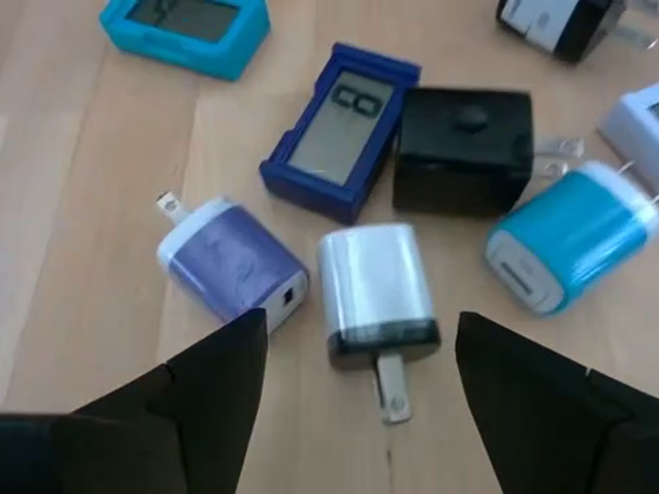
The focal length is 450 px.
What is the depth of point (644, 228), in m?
0.120
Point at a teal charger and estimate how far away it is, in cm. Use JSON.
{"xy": [569, 239], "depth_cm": 11.8}
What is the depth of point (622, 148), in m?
0.155
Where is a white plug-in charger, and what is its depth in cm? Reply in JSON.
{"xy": [379, 294], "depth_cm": 11.5}
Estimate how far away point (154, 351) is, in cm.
14.3
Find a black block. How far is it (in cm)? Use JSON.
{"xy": [466, 131], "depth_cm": 13.1}
